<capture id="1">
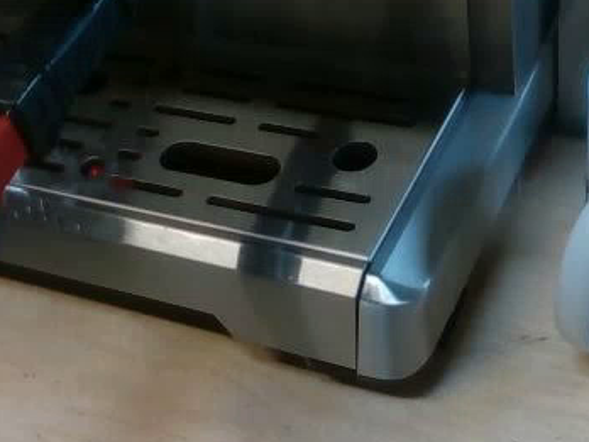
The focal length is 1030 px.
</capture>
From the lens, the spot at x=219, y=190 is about 432 mm away.
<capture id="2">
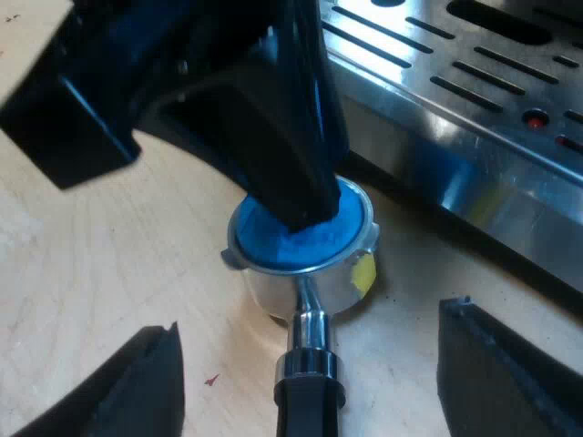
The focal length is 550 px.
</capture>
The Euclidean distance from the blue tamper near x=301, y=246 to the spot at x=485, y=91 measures 108 mm.
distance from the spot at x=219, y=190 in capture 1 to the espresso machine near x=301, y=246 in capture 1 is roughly 52 mm
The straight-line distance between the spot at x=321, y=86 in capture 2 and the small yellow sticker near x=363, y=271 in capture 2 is 73 mm.
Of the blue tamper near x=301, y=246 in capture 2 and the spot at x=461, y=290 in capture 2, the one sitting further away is the spot at x=461, y=290 in capture 2.
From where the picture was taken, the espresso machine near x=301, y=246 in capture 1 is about 399 mm away.
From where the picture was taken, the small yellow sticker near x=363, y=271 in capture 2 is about 218 mm away.
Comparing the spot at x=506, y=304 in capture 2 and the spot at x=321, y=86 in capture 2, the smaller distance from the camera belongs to the spot at x=321, y=86 in capture 2.
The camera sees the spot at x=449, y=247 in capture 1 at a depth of 396 mm.
